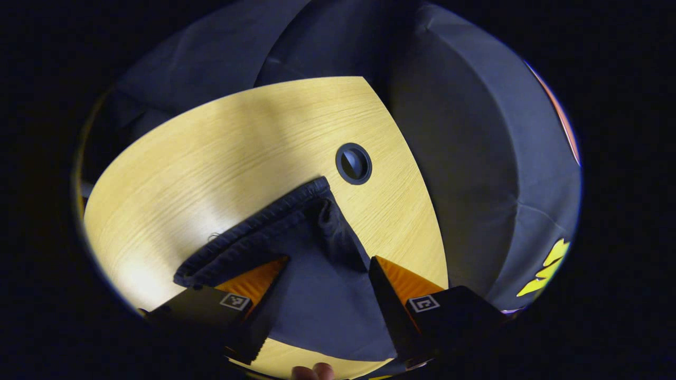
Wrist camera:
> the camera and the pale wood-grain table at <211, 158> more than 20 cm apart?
No
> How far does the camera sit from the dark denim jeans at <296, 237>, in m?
About 0.149 m
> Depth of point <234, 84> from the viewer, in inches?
About 11.7 in
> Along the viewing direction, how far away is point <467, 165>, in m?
About 0.217 m
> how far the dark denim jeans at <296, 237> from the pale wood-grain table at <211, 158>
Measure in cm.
About 11.7 cm
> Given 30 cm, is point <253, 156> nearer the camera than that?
Yes
